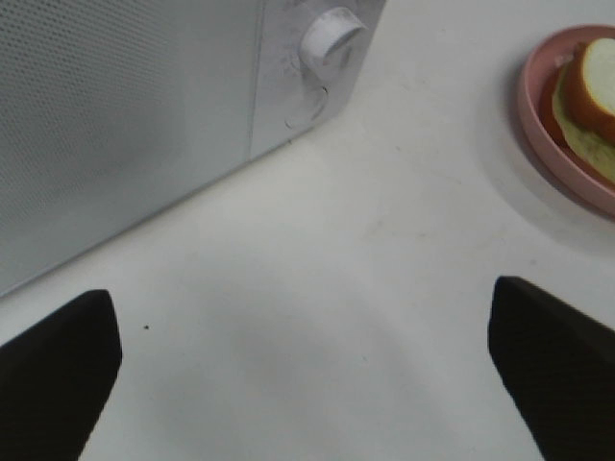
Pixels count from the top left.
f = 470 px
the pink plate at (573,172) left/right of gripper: Right
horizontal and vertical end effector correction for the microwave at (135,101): 8 centimeters left and 4 centimeters up
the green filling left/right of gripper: Right
